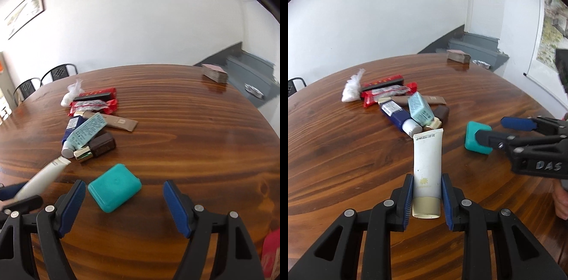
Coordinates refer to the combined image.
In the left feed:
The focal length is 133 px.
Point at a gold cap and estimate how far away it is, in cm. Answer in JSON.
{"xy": [83, 154], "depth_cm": 17.2}
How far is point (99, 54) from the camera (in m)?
1.473
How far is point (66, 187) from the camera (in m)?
0.157
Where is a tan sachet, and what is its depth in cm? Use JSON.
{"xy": [120, 123], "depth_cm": 22.0}
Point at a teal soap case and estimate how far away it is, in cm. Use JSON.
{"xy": [114, 187], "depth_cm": 13.2}
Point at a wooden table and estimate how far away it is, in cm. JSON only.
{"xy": [201, 161], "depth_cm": 15.3}
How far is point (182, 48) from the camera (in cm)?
118.5
